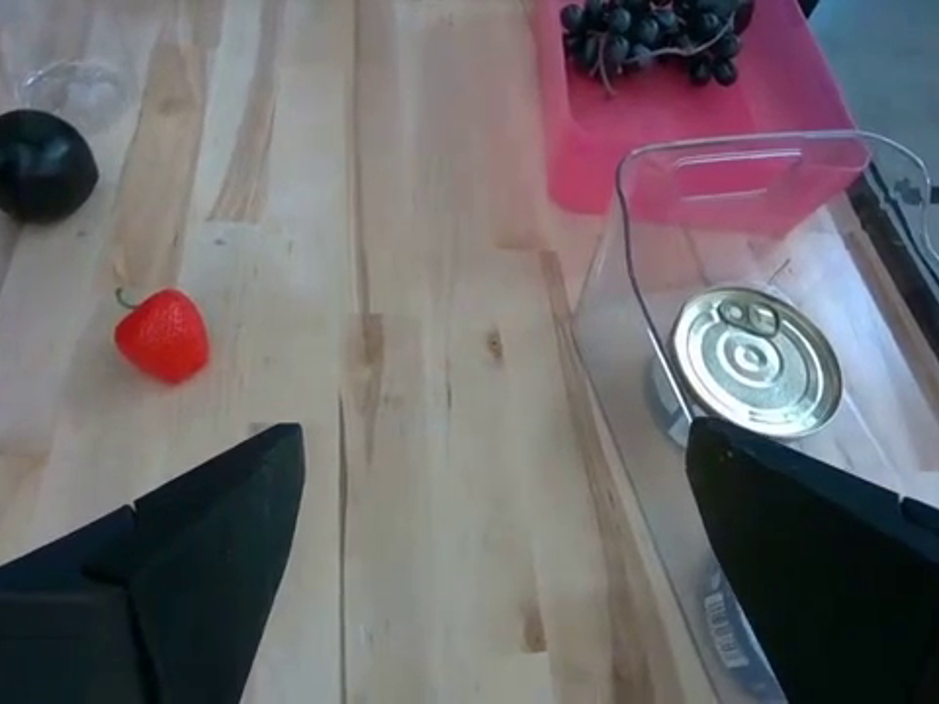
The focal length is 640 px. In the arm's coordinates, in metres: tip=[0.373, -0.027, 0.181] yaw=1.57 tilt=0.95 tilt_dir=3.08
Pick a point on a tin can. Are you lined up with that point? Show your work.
Tin can: pixel (752, 358)
Spot straight below the gripper: (437, 643)
Error right in the picture ≈ 0.151 m
Error up in the picture ≈ 0.125 m
Picture right, in the arm's axes = (cos(yaw), sin(yaw)) = (cos(1.57), sin(1.57)) = (0.001, 1.000)
Picture up, in the arm's axes = (-sin(yaw), cos(yaw)) = (-1.000, 0.001)
Move = error right * picture right + error up * picture up = 0.151 * (0.001, 1.000) + 0.125 * (-1.000, 0.001) = (-0.125, 0.151) m
New position = tip + move = (0.373, -0.027) + (-0.125, 0.151) = (0.248, 0.124) m
Distance to move = sqrt((-0.125)^2 + 0.151^2) = 0.196 m
Lined up (within 0.02 m)? 0.196 >= 0.02, so no
